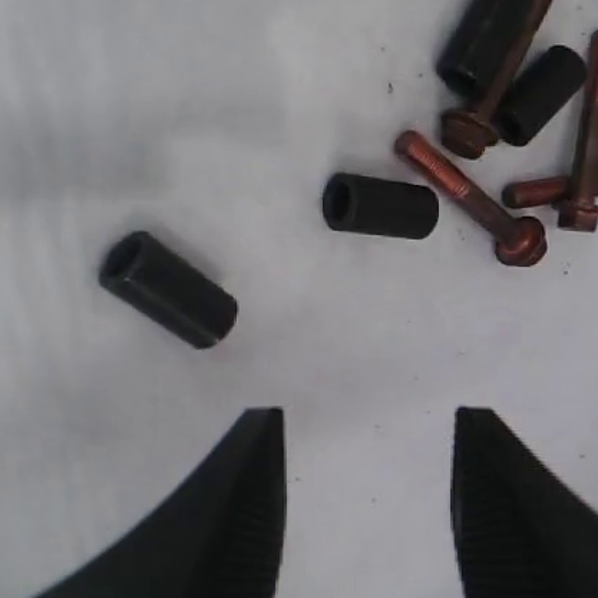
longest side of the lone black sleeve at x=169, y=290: 3.7 centimetres
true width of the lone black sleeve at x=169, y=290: 1.7 centimetres
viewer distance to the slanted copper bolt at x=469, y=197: 23.6 centimetres
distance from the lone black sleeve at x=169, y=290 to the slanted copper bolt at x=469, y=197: 10.6 centimetres
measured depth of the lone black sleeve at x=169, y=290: 17.9 centimetres
